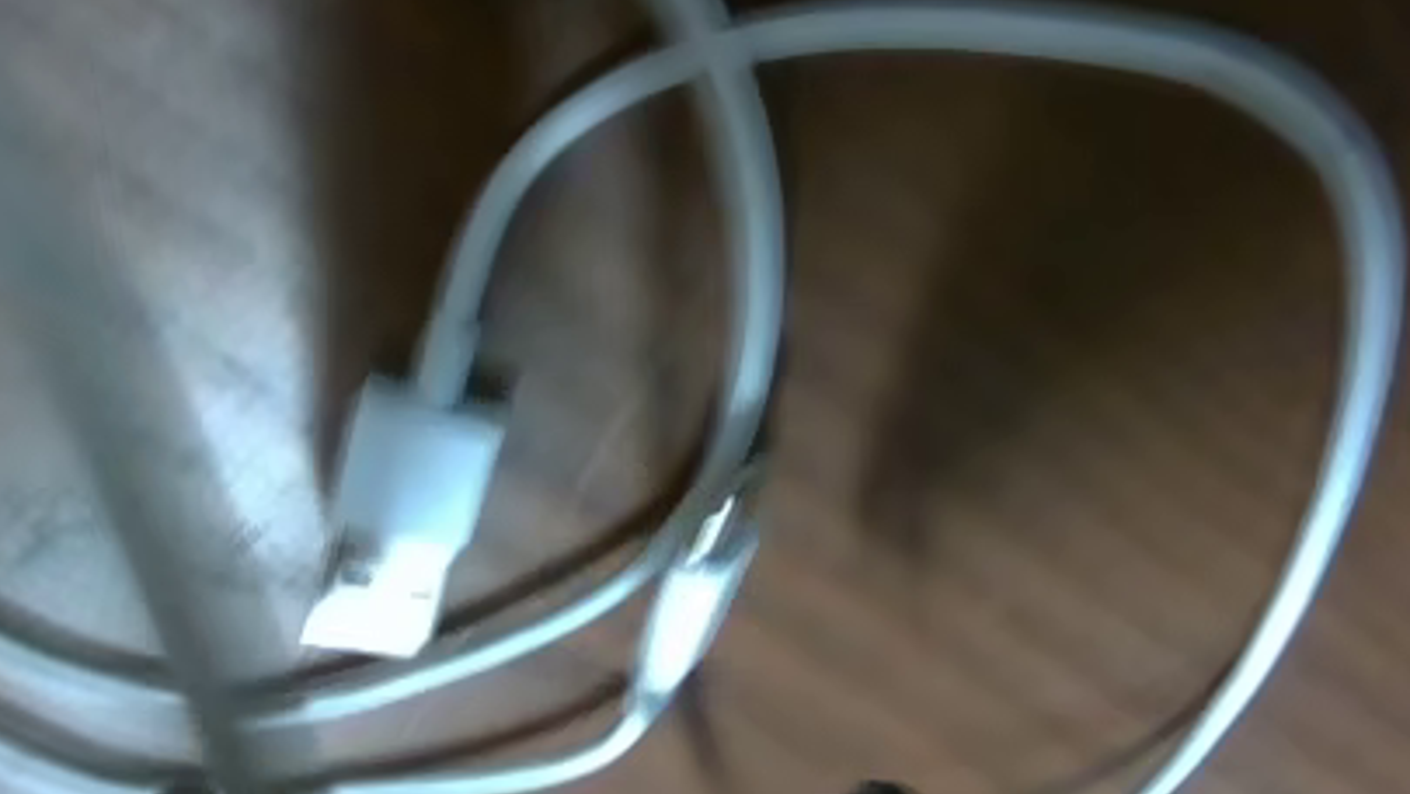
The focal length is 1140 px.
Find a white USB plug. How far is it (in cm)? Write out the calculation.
Position in the image: (416, 464)
Edge pixels: (335, 508), (467, 541)
Size in the image = √((467 - 335)² + (541 - 508)²) = 136 px
Actual size ≈ 1.3 cm
Depth = focal length × actual size / size in the image = 1140 × 1.3 / 136 = 10.9 cm
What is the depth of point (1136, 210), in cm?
9.6
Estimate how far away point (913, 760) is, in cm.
13.1
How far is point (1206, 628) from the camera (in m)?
0.122
